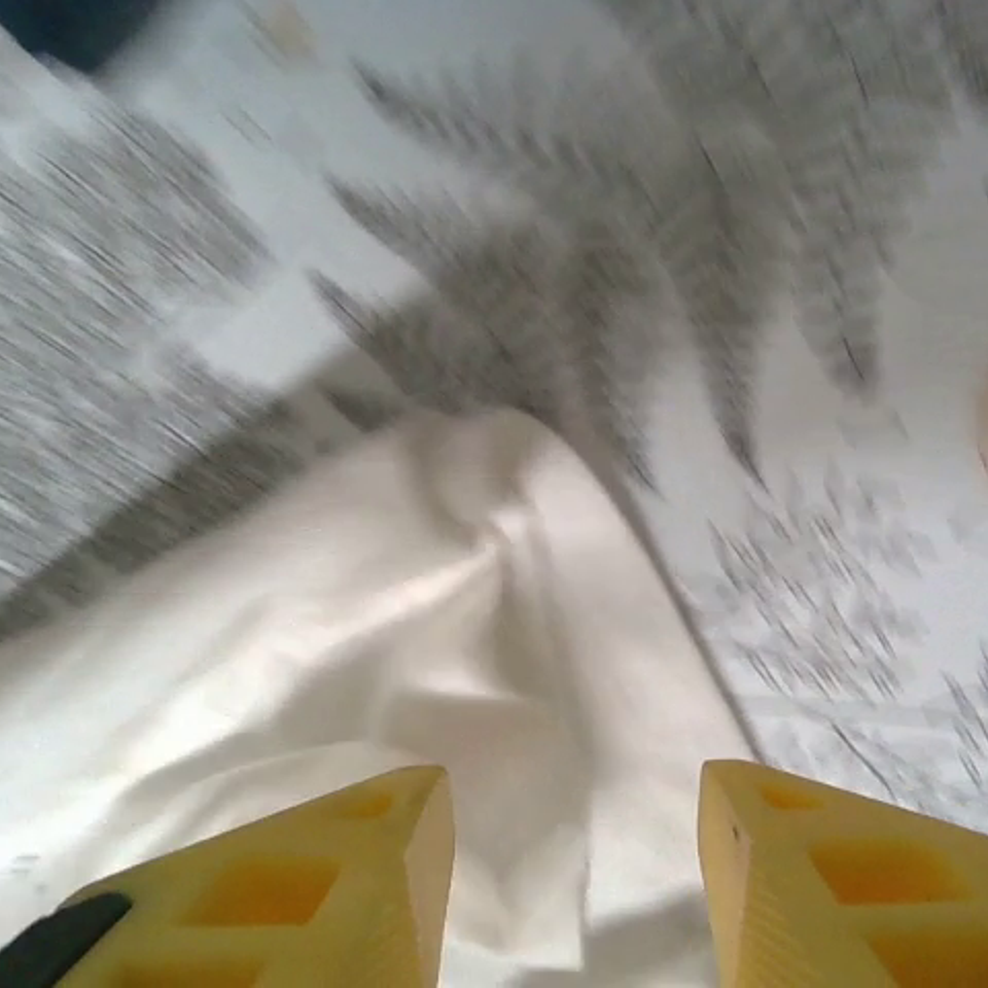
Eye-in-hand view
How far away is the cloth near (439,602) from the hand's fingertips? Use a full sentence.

The gap between the jaw tips and the cloth near (439,602) is about 0.070 meters.

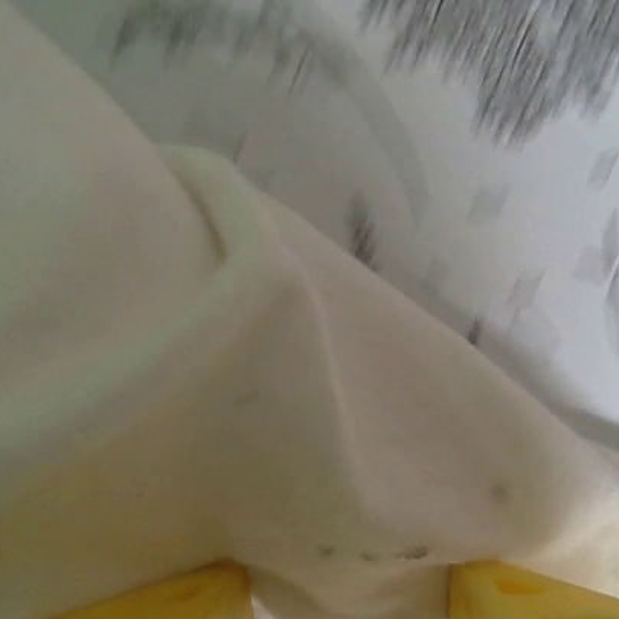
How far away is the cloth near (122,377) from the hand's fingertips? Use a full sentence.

The gap between the jaw tips and the cloth near (122,377) is about 0.047 meters.

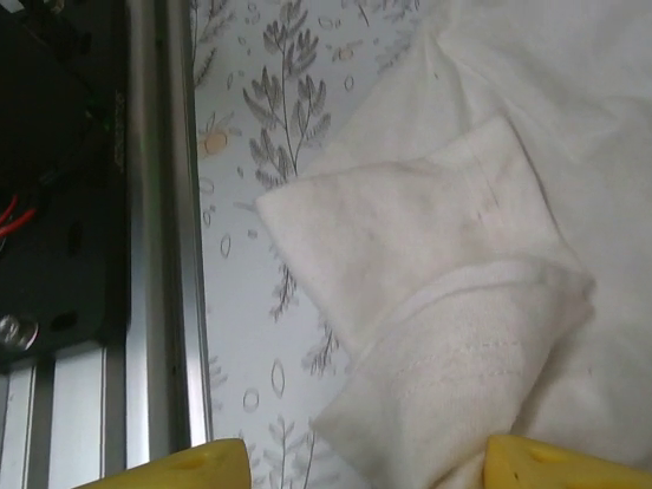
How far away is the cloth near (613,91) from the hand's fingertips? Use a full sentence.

The gap between the jaw tips and the cloth near (613,91) is about 0.155 meters.

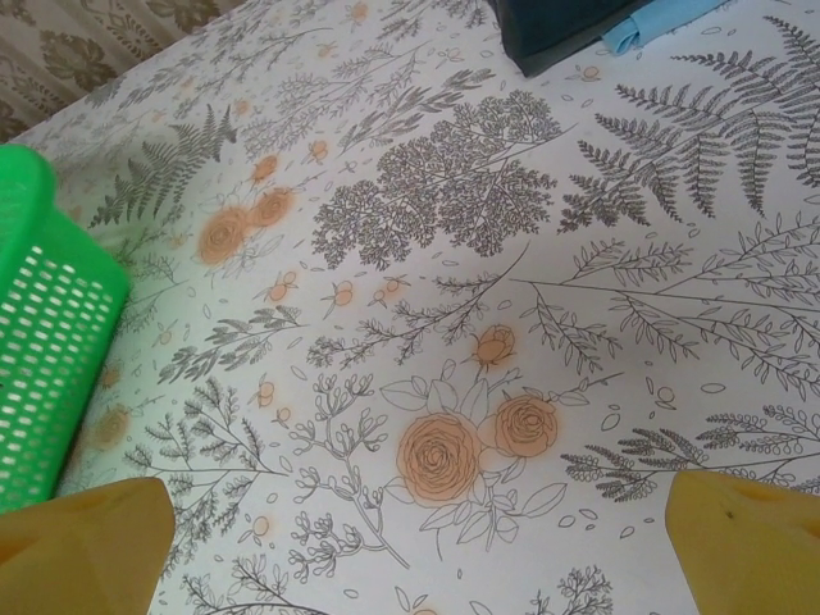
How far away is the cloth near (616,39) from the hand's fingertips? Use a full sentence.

The gap between the jaw tips and the cloth near (616,39) is about 0.264 meters.

